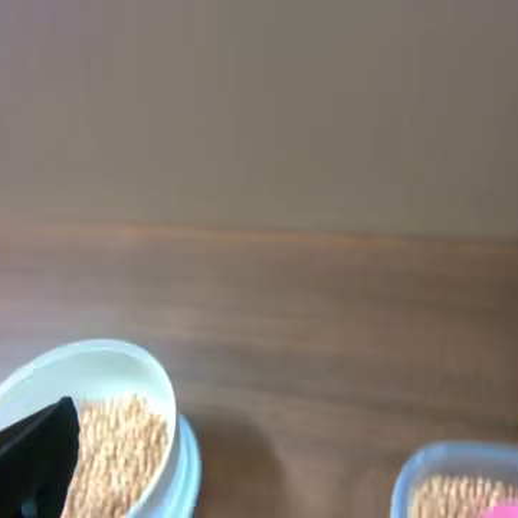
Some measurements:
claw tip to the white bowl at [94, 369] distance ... 36.5 cm
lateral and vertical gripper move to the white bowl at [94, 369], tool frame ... left 18.5 cm, down 18.4 cm
